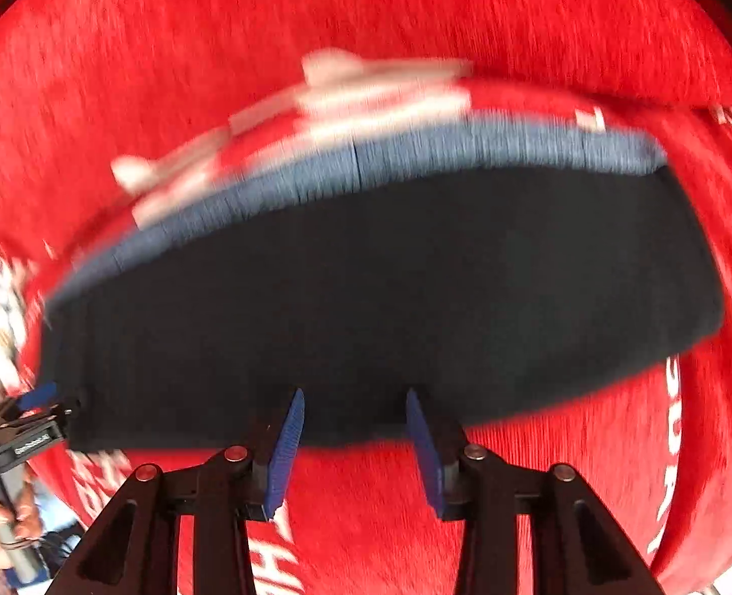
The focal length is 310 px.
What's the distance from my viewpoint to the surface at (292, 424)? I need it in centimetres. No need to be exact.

10 centimetres

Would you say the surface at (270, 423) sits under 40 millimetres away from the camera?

nope

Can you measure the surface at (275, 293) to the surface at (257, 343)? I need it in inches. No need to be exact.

1 inch

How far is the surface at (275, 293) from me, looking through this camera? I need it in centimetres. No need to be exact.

15 centimetres

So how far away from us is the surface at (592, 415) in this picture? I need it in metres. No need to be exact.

0.11 metres

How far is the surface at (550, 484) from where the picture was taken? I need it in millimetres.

60 millimetres

